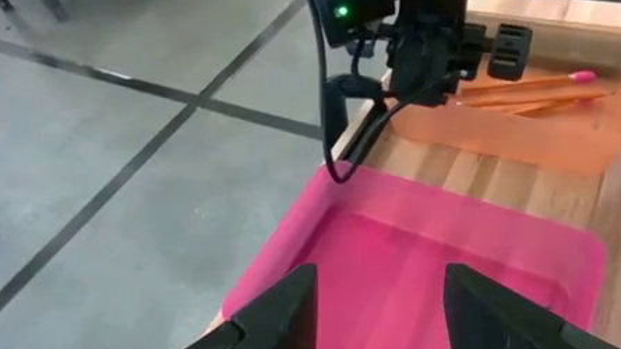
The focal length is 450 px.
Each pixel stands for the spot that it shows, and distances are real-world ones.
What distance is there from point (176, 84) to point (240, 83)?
0.372 meters

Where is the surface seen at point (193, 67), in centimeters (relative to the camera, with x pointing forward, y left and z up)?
(261.4, 64.2, 58.6)

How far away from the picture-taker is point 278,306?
0.080 m

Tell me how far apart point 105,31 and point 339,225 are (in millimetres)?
3127

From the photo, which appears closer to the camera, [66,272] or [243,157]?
[66,272]

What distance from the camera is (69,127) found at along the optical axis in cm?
243.4

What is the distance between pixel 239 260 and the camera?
1.624 m

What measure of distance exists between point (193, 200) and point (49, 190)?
0.727m

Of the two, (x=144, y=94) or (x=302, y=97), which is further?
(x=144, y=94)

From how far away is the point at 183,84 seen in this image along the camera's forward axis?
99.12 inches

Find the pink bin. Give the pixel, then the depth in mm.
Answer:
[429,300], 392 mm

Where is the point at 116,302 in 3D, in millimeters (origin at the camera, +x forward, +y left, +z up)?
(1611, 678, -451)

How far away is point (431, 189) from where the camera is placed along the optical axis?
1.319ft

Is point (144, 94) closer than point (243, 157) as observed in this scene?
No

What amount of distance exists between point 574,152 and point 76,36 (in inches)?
131.90

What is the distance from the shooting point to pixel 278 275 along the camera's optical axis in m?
0.423

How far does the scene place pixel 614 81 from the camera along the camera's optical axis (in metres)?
0.525

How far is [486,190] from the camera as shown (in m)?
0.464
